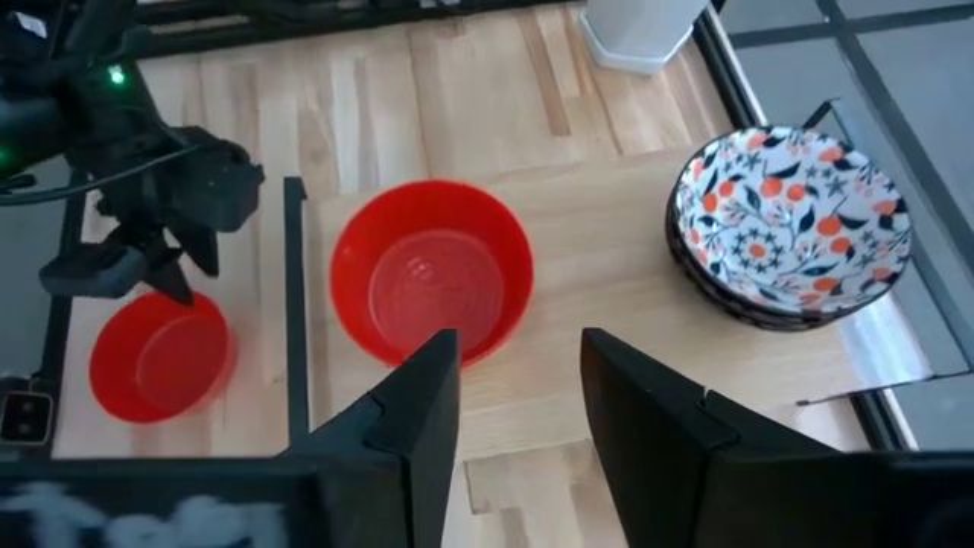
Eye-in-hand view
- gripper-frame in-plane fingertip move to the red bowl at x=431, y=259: 5 centimeters left, 5 centimeters down
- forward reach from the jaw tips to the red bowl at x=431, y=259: 21 centimeters
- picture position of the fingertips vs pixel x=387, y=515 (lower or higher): higher
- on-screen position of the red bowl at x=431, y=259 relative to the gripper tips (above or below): above
